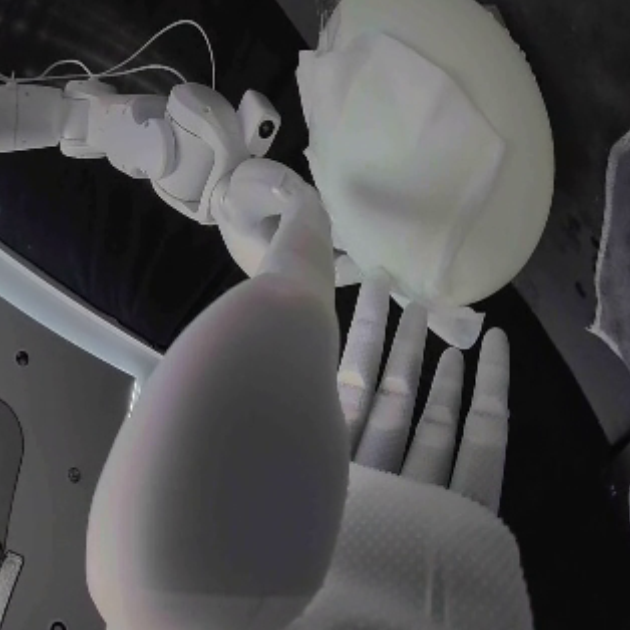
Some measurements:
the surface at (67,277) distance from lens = 104.7 cm
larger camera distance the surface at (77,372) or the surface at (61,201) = the surface at (77,372)
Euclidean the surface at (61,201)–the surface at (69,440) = 87.0 cm
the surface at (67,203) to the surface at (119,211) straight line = 25.7 cm
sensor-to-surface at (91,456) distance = 94.3 cm
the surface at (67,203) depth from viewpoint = 84.7 cm
